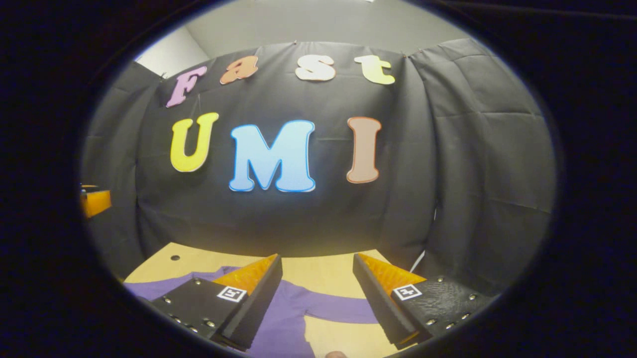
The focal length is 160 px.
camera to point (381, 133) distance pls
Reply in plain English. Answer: Looks like 69.0 cm.
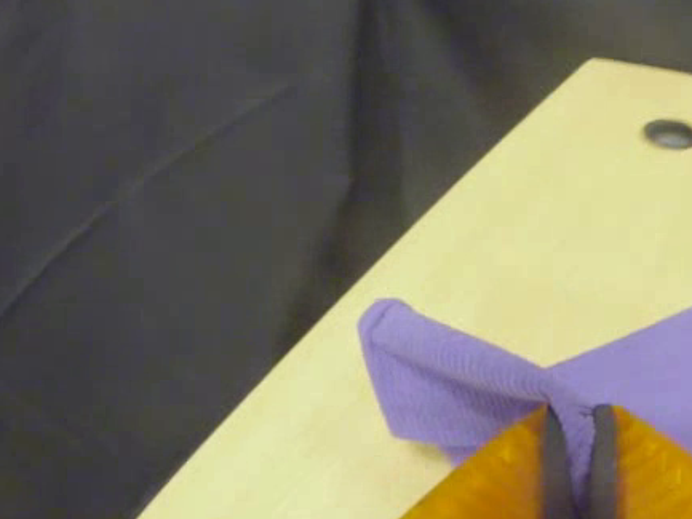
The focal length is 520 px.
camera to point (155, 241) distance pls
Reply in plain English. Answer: Looks like 73.9 cm.
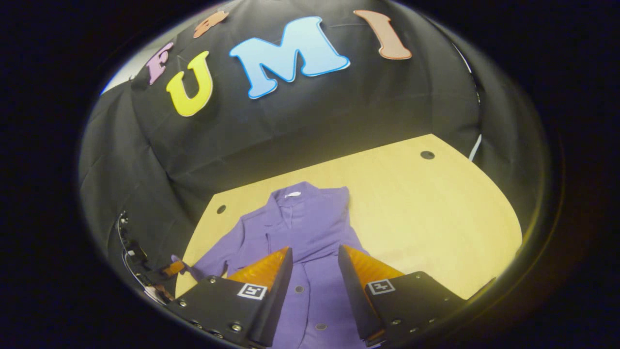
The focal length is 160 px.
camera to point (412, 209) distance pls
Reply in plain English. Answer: Looks like 31.6 cm.
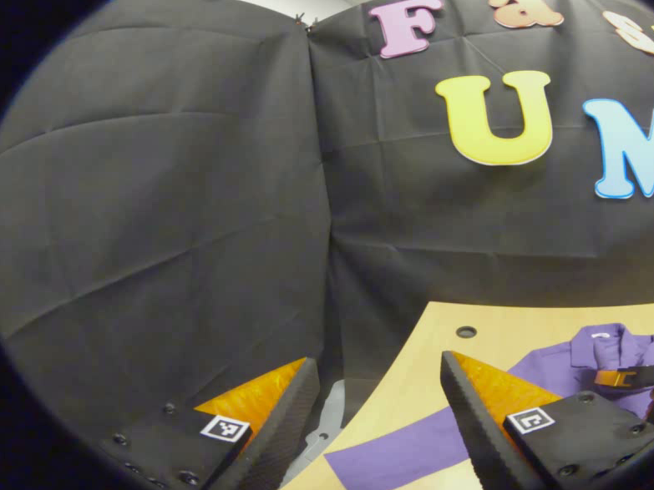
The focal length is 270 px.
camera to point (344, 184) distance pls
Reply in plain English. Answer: Looks like 105.5 cm.
